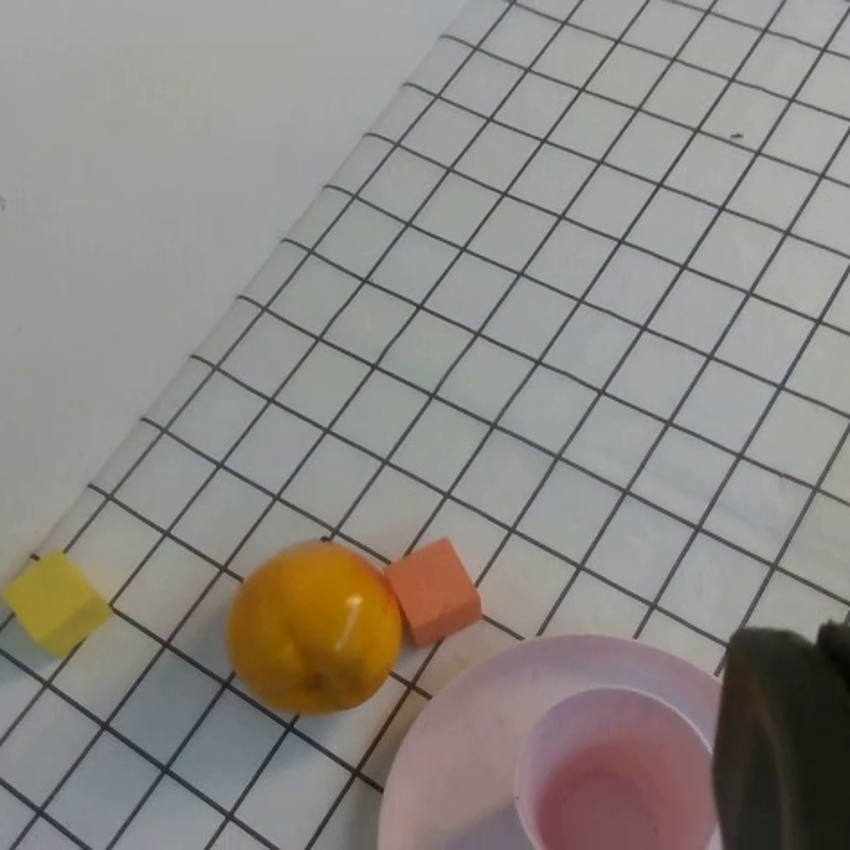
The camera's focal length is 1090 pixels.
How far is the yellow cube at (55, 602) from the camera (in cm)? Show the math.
True size ~ 4.6 cm
Opposite edges: (28, 569), (84, 638)
Apparent size = sqrt((84 - 28)**2 + (638 - 569)**2) = 89 px
Distance from the camera = focal length * true size / apparent size = 1090 * 4.6 / 89 = 56.3 cm
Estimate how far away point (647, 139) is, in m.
0.680
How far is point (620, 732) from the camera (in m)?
0.449
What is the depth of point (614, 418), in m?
0.586
